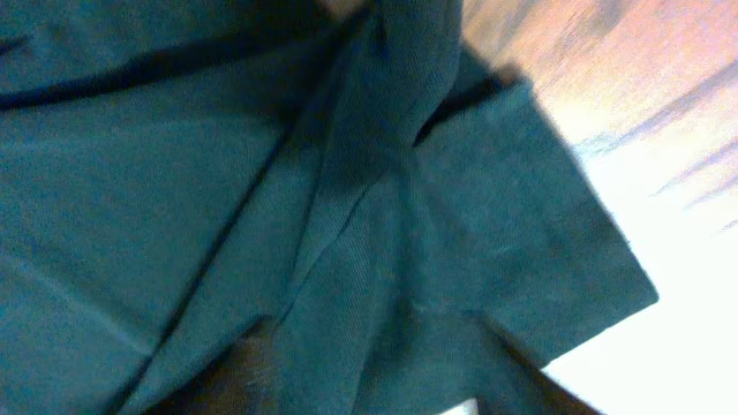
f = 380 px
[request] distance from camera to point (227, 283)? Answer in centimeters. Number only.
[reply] 17.2
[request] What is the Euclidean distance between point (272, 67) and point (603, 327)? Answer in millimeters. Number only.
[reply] 170
